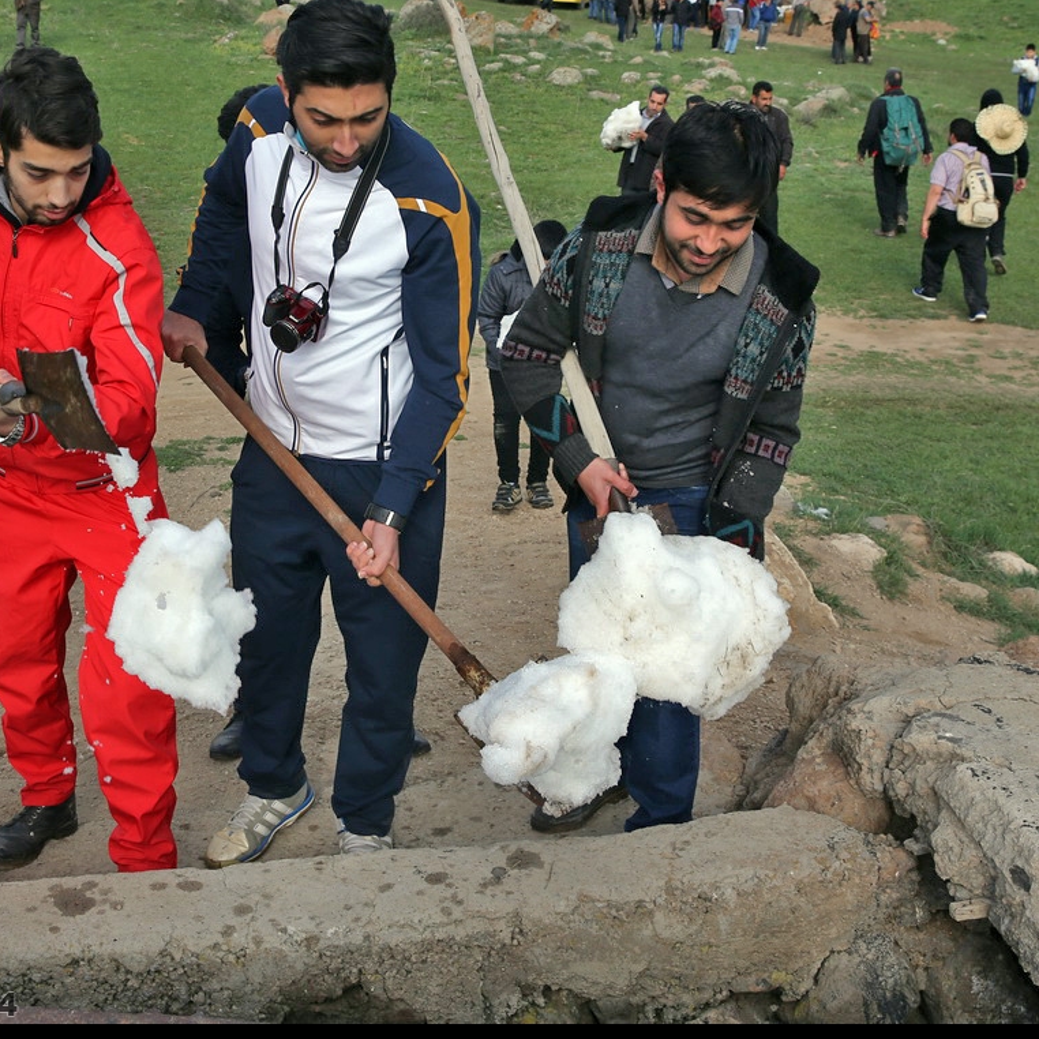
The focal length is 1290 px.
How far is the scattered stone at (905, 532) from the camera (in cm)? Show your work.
Edges: (868, 517), (926, 555)
Actual size ≈ 37.0 cm
Size in the image = √((926 − 868)² + (555 − 517)²) = 69 px
Distance = focal length × actual size ÷ size in the image = 1290 × 37.0 ÷ 69 = 691.7 cm
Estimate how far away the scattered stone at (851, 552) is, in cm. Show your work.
Edges: (824, 536), (873, 569)
Actual size ≈ 29.3 cm
Size in the image = √((873 − 824)² + (569 − 536)²) = 59 px
Distance = focal length × actual size ÷ size in the image = 1290 × 29.3 ÷ 59 = 640.6 cm
